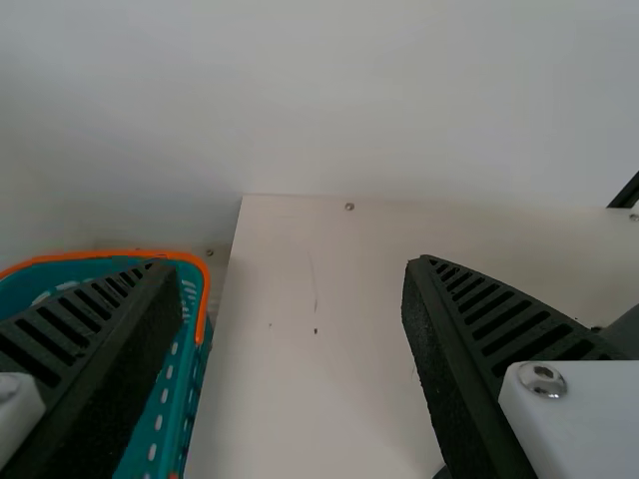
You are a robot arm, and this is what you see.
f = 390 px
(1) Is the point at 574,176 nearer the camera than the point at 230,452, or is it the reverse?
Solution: The point at 230,452.
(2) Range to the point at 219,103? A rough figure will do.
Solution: 557 millimeters.
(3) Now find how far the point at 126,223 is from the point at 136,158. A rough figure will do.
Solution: 185 millimeters.
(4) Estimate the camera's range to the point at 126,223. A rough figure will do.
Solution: 769 millimeters.
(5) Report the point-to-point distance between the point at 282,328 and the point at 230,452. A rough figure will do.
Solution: 162 millimeters.
